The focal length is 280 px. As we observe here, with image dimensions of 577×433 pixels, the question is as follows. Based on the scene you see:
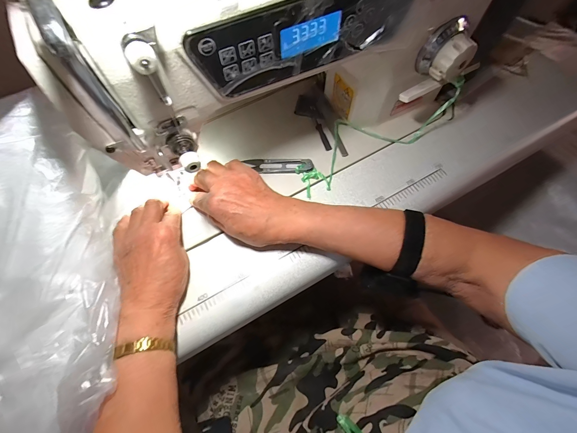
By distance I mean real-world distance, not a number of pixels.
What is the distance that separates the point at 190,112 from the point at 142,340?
209mm

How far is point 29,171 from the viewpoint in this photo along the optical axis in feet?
0.845

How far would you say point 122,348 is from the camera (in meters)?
0.249

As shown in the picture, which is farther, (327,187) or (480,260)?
(327,187)

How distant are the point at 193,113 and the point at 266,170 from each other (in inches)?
5.82

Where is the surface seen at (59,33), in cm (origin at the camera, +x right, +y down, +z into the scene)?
(-11.7, -9.4, 14.2)

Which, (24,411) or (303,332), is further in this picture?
(303,332)

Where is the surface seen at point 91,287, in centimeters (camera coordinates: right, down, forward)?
(-17.8, 6.4, 25.0)

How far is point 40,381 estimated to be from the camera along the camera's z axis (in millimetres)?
254

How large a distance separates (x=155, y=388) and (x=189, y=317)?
80 millimetres

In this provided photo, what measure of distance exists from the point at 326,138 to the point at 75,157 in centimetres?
30.0

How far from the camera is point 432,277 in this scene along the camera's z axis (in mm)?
296

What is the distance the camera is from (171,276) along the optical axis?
0.286 m

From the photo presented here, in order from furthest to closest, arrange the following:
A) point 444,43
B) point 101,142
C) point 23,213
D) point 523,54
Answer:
point 523,54, point 444,43, point 23,213, point 101,142

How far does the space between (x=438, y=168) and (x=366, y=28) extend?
0.691 ft

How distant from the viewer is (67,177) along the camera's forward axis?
0.905ft

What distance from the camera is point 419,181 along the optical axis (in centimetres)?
37.2

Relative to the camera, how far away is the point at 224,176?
32.0 centimetres

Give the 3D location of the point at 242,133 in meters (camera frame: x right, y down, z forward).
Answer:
(-0.070, -0.127, 0.427)

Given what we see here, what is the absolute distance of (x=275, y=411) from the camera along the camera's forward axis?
1.434 feet

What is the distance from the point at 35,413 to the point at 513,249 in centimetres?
46.2

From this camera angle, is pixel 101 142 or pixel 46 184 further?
pixel 46 184

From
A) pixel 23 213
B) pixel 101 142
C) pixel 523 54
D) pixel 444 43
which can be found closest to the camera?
pixel 101 142
